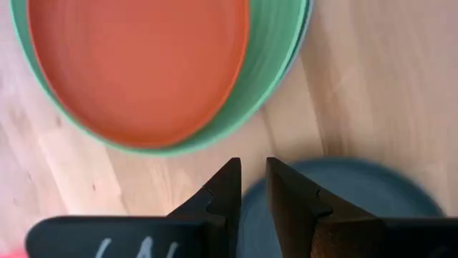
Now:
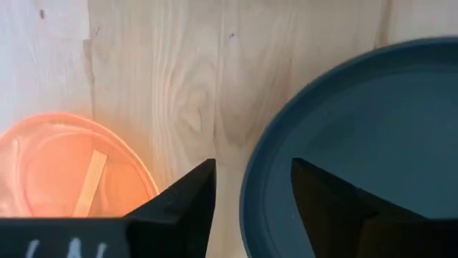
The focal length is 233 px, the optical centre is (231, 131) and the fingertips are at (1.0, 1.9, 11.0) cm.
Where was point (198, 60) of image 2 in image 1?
[183, 189]
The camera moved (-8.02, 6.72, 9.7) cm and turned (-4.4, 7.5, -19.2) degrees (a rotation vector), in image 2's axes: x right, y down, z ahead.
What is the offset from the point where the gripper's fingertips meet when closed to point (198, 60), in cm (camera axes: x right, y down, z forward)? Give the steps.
Same point in image 1: (183, 189)
Lens distortion: small
Corrected for the turn = (183, 189) rotated by (4.4, -7.5, 19.2) degrees = (137, 148)
Disparity in y = 148 - 60 = 88 px
Pixels from centre = 148 - 131 = 17 px
Depth = (focal length · move down - pixels from centre · move ahead) / disparity = (233 · 6.72 - 17 · 9.7) / 88 = (1565.76 - 164.9) / 88 = 1400.86 / 88 = 15.9 cm
Right of the camera = (x - centre x) · depth / focal length = (198 - 231) · 15.9 / 233 = -2.3 cm
Down from the camera = (y - centre y) · depth / focal length = (60 - 131) · 15.9 / 233 = -4.8 cm
Offset = (right, down, depth) - fingertips = (-2.3, -4.8, 15.9) - (1.0, 1.9, 11.0) = (-3.3, -6.7, 4.9) cm
Is that point where the fingertips would close? no
